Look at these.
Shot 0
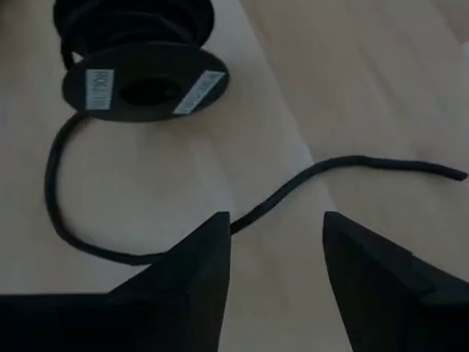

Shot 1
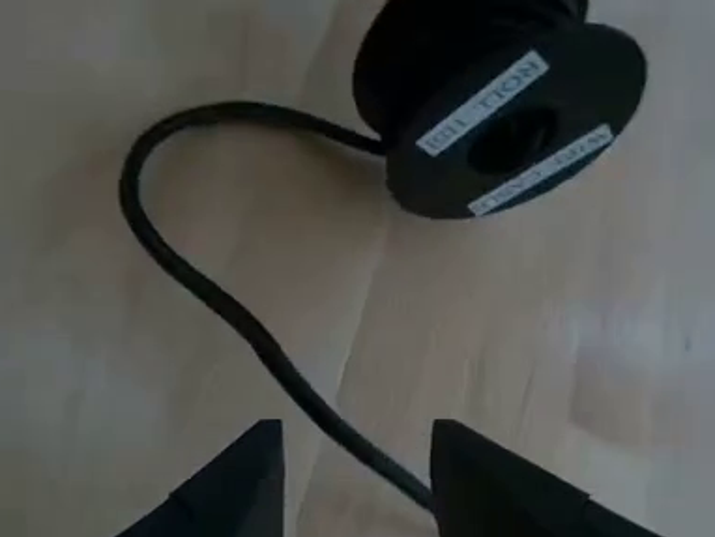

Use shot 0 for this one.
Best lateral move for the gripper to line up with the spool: left.
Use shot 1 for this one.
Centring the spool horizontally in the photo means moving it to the left.
